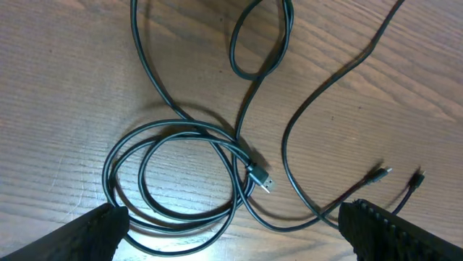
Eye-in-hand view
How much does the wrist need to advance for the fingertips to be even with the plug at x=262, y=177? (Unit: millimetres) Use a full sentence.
Counting only the direction the gripper points, the plug at x=262, y=177 is ahead of the jaw tips by 117 millimetres.
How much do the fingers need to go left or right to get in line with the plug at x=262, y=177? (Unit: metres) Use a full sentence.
The off-center distance of the plug at x=262, y=177 from the gripper centerline is 0.029 metres to the right.
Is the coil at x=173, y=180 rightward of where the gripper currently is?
No
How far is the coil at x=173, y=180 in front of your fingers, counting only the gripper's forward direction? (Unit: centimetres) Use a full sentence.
Along where the gripper points, the separation between its tips and the coil at x=173, y=180 is 10.7 centimetres.
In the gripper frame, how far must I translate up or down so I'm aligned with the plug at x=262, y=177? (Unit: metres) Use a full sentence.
In the tool frame, the vertical correction needed to align with the plug at x=262, y=177 is 0.072 metres down.
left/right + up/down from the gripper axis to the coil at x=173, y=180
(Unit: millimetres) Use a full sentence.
Aligning the claw with the coil at x=173, y=180 in the gripper's frame takes 55 millimetres to the left and 67 millimetres down.
